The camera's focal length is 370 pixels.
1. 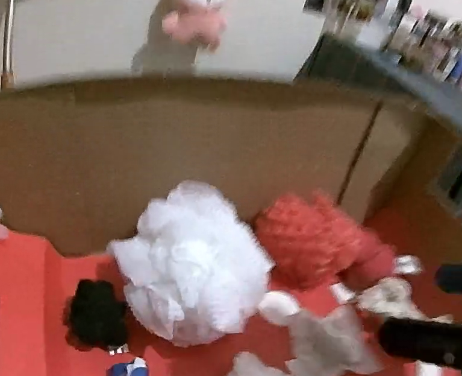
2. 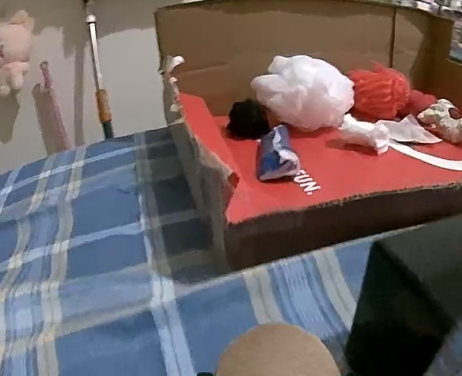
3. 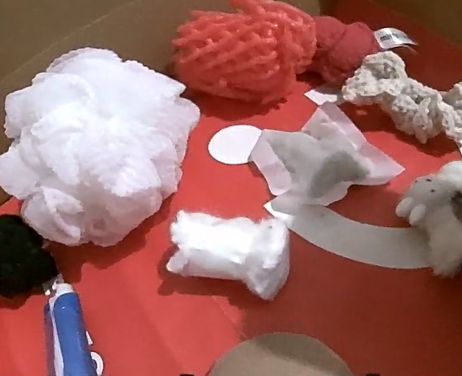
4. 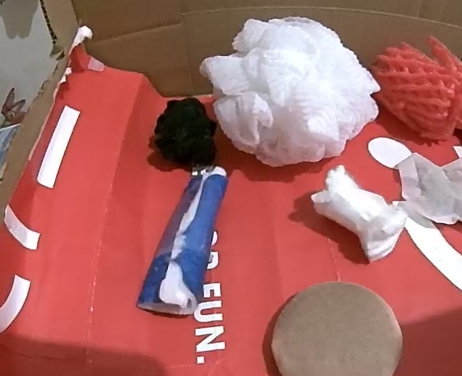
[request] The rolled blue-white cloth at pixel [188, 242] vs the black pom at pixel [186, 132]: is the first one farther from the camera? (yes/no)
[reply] No
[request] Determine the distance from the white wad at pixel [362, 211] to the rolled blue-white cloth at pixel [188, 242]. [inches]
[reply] That's roughly 3.1 in.
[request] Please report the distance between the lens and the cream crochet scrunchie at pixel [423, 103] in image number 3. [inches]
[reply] Its depth is about 6.7 in.
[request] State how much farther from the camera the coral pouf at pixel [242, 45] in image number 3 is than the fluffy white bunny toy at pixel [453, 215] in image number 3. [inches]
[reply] 1.7 in farther.
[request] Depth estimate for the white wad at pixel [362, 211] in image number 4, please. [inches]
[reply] Approximately 6.3 in.
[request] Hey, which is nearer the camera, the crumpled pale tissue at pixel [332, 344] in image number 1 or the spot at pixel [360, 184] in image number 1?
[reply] That would be the crumpled pale tissue at pixel [332, 344] in image number 1.
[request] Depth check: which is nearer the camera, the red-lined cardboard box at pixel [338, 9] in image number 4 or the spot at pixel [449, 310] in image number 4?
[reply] The spot at pixel [449, 310] in image number 4 is closer to the camera.
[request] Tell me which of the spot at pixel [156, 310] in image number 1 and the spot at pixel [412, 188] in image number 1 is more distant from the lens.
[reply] The spot at pixel [412, 188] in image number 1, by depth.
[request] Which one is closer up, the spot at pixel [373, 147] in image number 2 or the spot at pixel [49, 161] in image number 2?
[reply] The spot at pixel [373, 147] in image number 2 is in front.
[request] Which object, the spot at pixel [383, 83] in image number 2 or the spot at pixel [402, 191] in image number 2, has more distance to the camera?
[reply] I think the spot at pixel [383, 83] in image number 2.
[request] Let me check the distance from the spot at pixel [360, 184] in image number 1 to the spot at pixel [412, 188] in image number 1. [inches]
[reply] My estimate is 2.2 in.
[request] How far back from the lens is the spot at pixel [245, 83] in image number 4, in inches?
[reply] Its depth is about 7.3 in.
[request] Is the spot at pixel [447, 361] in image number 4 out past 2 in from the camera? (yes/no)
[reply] Yes
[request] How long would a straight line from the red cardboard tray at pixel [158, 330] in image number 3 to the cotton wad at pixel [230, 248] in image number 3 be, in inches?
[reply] 1.8 in
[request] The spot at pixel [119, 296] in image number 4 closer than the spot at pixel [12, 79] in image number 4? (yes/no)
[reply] Yes
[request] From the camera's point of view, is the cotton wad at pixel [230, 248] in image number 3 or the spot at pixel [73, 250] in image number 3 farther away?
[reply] That would be the spot at pixel [73, 250] in image number 3.
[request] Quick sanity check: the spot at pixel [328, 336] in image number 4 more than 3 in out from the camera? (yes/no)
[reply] Yes
